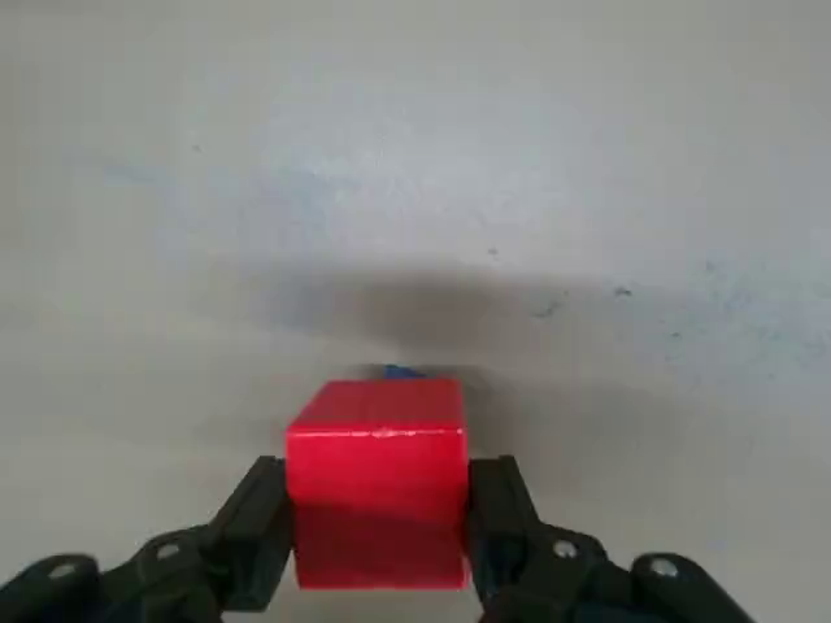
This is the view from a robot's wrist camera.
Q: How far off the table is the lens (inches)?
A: 9.0 inches.
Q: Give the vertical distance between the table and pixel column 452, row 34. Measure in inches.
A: 0.0 inches.
